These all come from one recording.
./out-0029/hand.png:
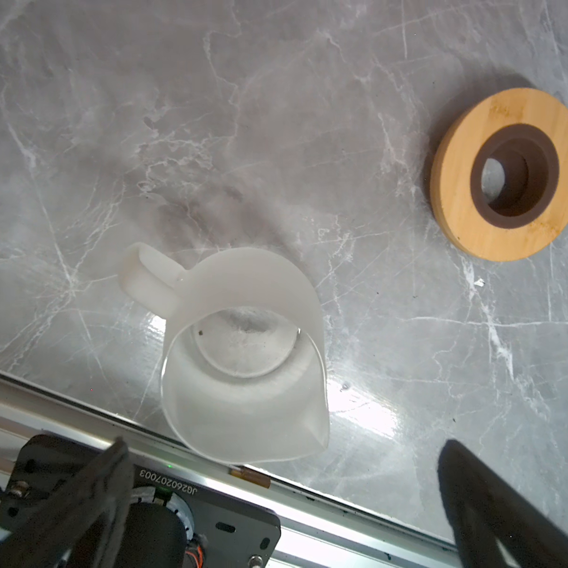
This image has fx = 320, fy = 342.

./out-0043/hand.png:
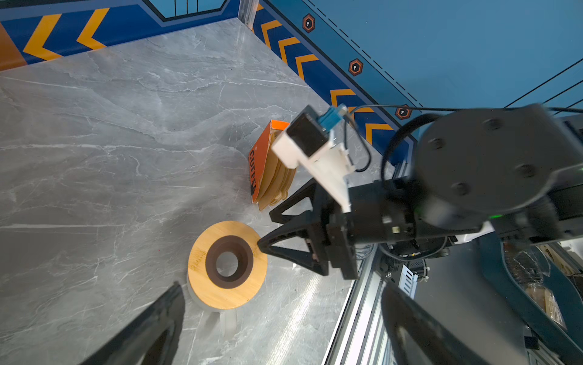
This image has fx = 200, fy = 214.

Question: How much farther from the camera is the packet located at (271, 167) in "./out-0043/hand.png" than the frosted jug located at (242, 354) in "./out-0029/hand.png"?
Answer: 15.8 cm

